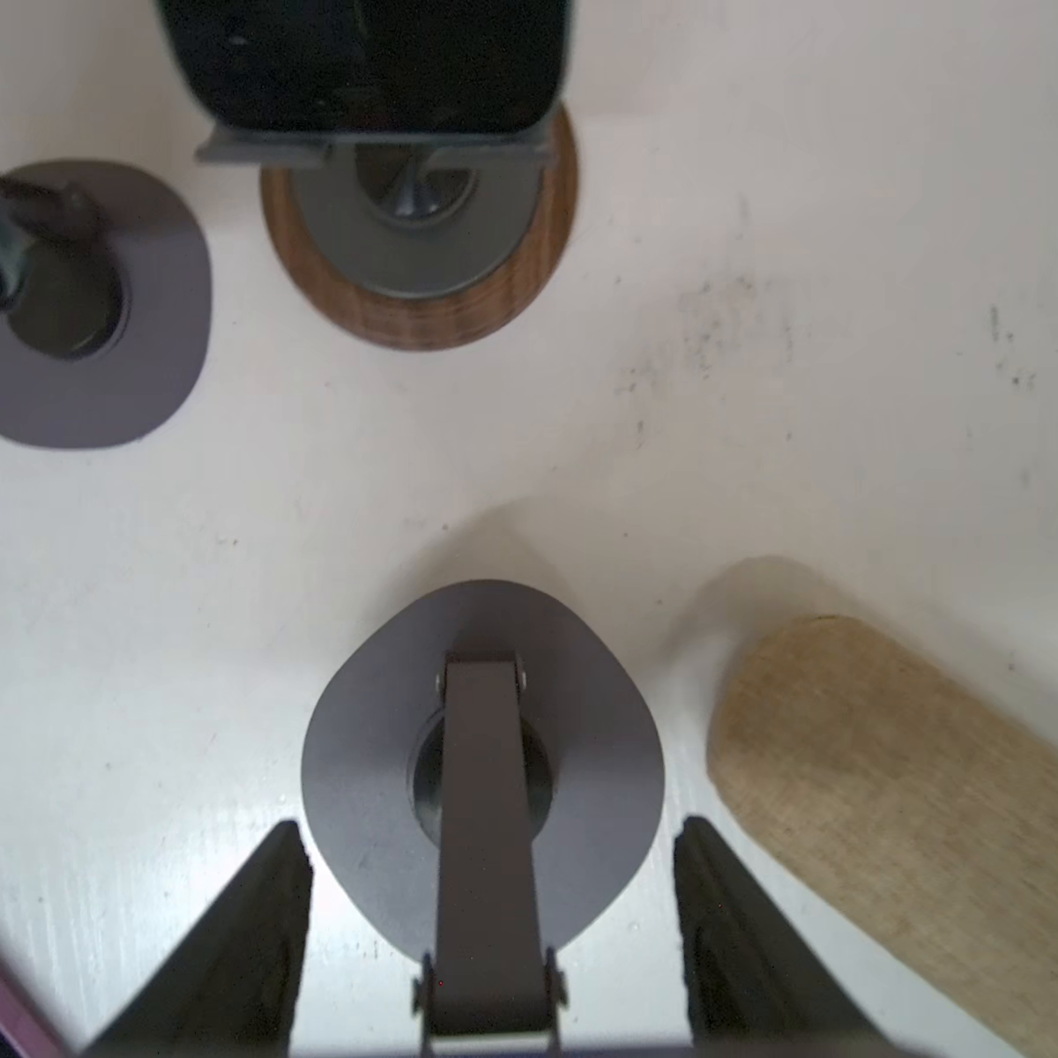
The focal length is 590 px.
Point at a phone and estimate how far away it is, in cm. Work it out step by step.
Position in the image: (405, 68)
Edges: (181, 67), (564, 67)
Size in the image = 564 - 181 = 383 px
Real size ~ 7.0 cm
Depth = focal length * real size / size in the image = 590 * 7.0 / 383 = 10.8 cm
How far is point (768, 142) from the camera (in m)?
0.178
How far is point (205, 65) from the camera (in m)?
0.108
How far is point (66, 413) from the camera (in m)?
0.179
